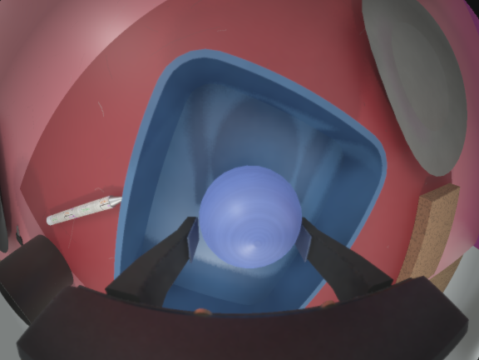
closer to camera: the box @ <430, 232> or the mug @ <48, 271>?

mug

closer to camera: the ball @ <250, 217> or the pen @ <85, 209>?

ball

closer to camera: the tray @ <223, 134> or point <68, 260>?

tray @ <223, 134>

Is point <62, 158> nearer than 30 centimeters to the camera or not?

yes

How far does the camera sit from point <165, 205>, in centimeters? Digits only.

13

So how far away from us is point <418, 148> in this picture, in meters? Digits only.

0.11

